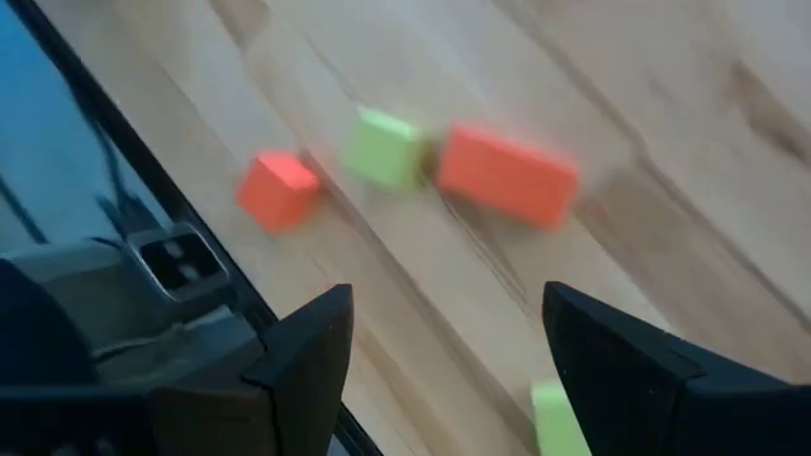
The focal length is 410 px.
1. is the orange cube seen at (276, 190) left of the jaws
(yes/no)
Yes
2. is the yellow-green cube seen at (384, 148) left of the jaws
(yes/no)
Yes
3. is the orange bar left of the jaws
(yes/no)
No
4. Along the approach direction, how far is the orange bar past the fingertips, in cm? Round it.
Close to 9cm.
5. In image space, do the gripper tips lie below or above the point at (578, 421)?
In the image, the gripper tips are above the point at (578, 421).
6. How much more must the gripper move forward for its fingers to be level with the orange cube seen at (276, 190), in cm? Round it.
11cm or so.
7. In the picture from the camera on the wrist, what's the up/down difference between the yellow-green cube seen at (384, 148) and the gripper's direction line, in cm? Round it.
2cm up in the wrist view.
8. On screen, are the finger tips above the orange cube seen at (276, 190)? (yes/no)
No.
